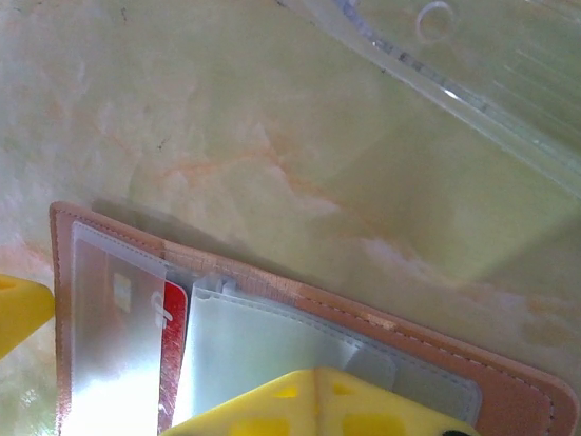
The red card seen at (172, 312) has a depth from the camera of 0.12 m.
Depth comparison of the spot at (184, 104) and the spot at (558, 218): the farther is the spot at (184, 104).
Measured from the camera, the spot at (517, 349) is 0.07 m away.
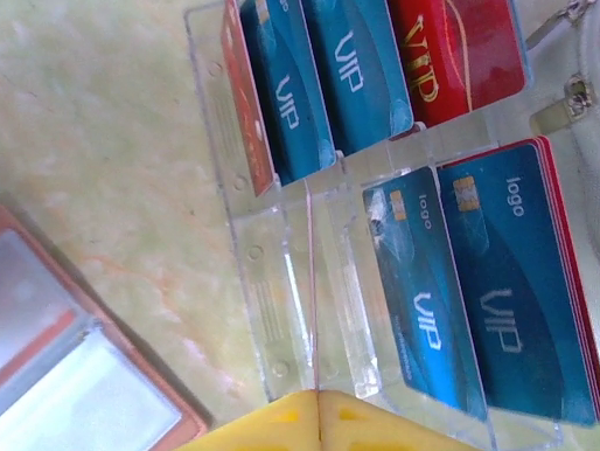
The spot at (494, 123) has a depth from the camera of 0.24 m.
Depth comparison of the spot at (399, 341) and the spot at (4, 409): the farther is the spot at (4, 409).
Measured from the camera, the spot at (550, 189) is 0.13 m away.
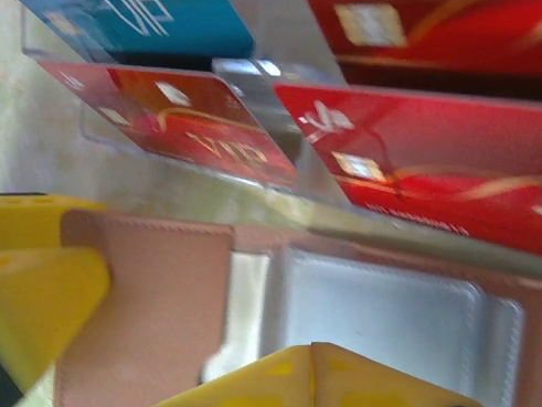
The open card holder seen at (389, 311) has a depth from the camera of 0.12 m.
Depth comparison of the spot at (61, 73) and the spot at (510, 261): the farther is the spot at (61, 73).
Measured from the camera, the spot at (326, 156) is 0.10 m away.
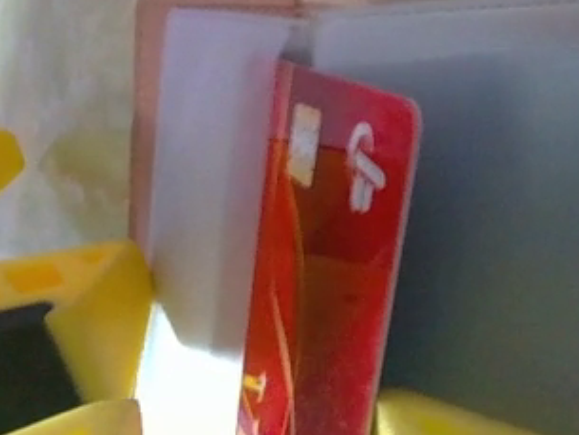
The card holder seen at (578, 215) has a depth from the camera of 0.09 m.
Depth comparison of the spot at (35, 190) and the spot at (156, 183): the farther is the spot at (35, 190).
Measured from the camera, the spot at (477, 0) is 0.10 m away.
